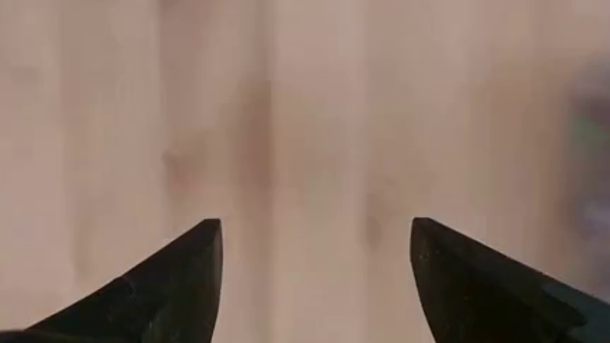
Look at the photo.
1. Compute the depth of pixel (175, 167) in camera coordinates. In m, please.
About 0.206 metres from the camera.
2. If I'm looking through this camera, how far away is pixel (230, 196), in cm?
Roughly 21.0 centimetres.
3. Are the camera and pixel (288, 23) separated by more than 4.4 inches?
Yes.
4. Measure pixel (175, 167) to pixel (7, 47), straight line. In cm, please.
Just about 9.1 centimetres.
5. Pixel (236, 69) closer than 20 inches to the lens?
Yes.
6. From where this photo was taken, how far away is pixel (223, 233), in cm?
Looks like 21.2 centimetres.
